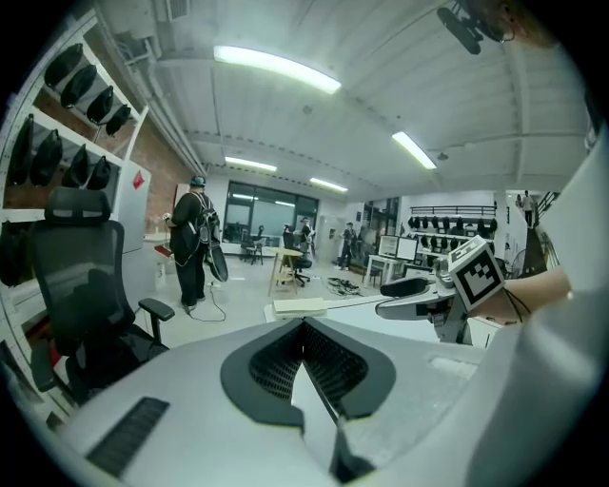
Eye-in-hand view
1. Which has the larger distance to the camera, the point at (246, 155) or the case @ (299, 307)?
the point at (246, 155)
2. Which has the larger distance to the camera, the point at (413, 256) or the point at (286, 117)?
the point at (413, 256)
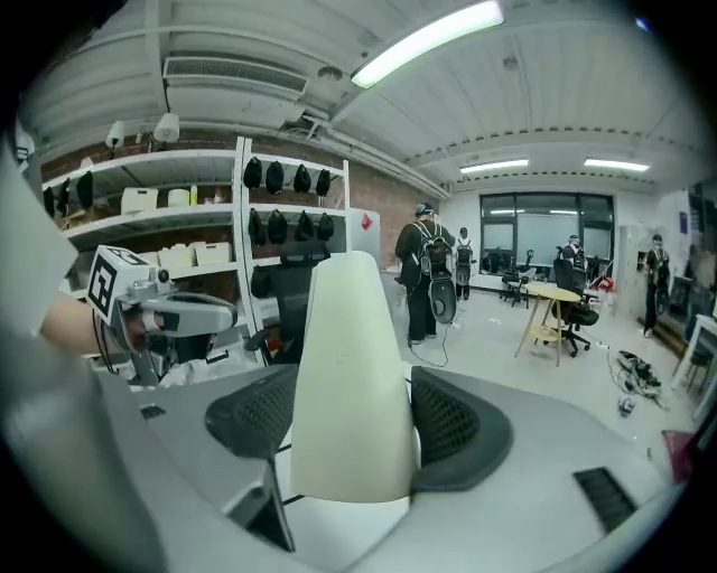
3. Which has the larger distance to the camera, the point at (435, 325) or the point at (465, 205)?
the point at (465, 205)
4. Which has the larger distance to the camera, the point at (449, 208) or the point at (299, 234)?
the point at (449, 208)
